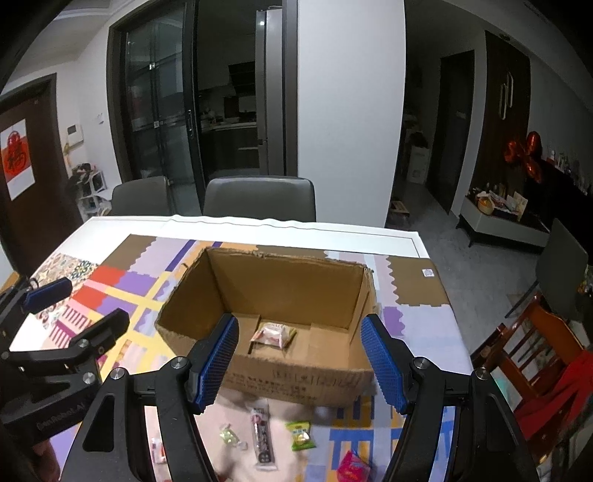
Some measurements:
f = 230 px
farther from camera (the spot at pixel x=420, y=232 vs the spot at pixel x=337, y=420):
the spot at pixel x=420, y=232
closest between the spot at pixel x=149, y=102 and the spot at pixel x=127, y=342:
the spot at pixel x=127, y=342
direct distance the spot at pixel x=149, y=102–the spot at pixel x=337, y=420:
204 centimeters
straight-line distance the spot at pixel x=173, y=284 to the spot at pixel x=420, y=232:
213 centimeters
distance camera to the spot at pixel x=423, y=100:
251 centimeters
